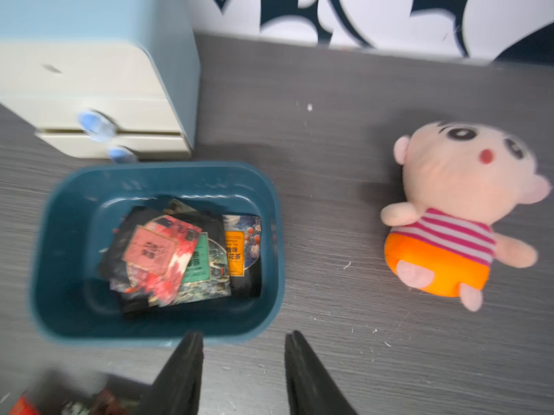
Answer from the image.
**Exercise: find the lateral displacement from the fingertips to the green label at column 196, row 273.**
5.9 cm to the left

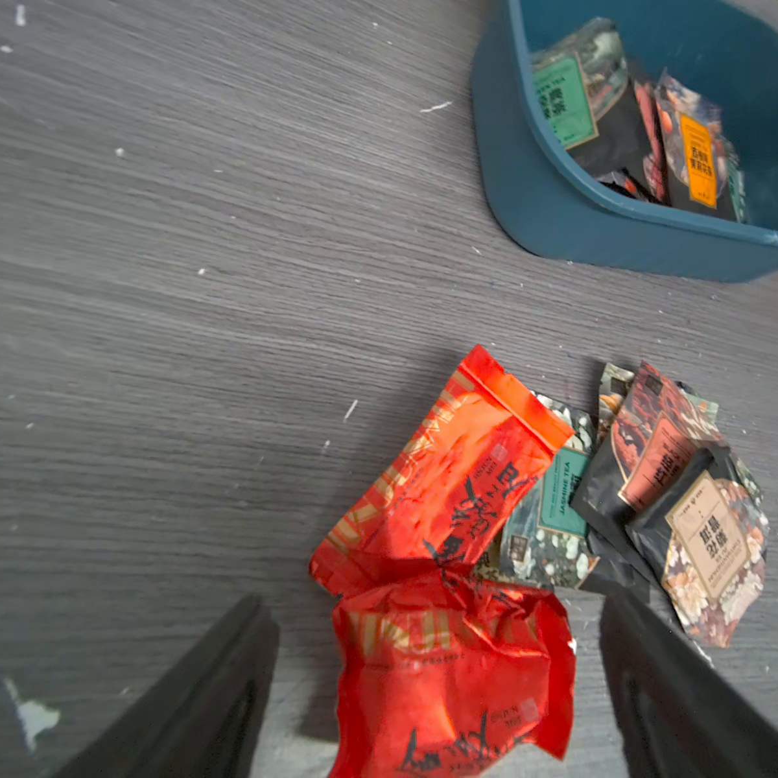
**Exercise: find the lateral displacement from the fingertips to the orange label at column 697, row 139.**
16.4 cm to the right

